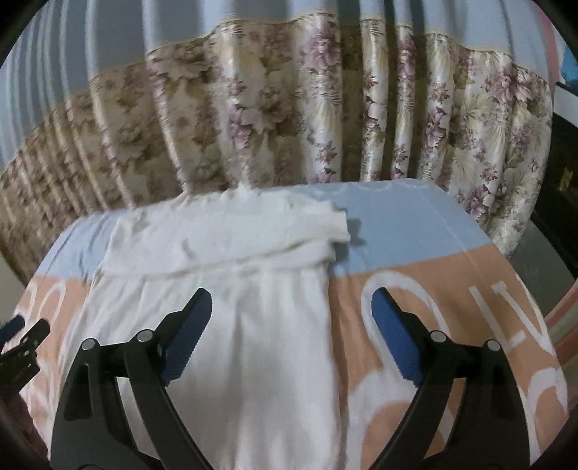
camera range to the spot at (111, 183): 25.1 in
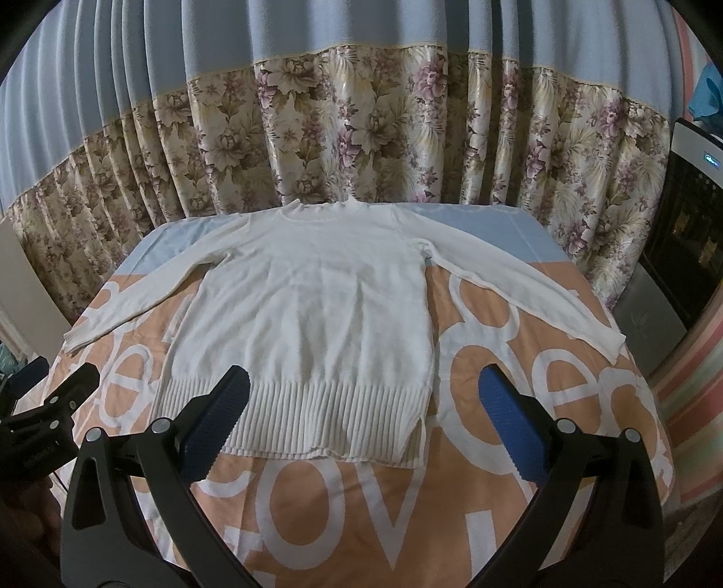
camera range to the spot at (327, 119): 27.9 in
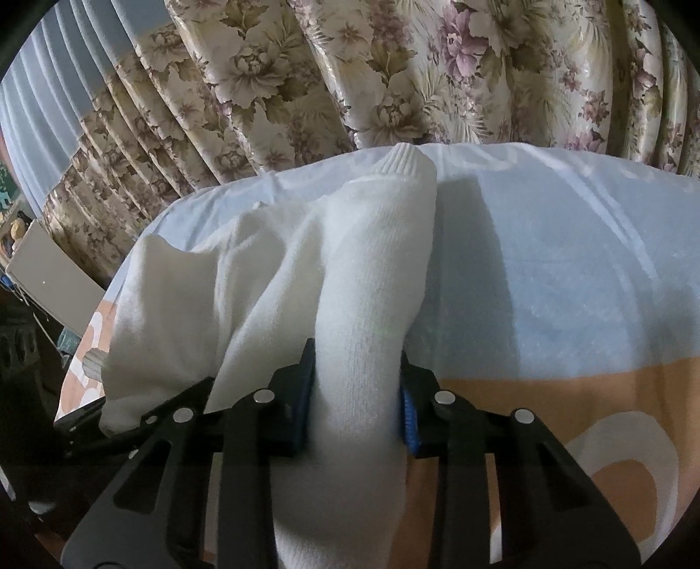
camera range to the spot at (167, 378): 4.6 in
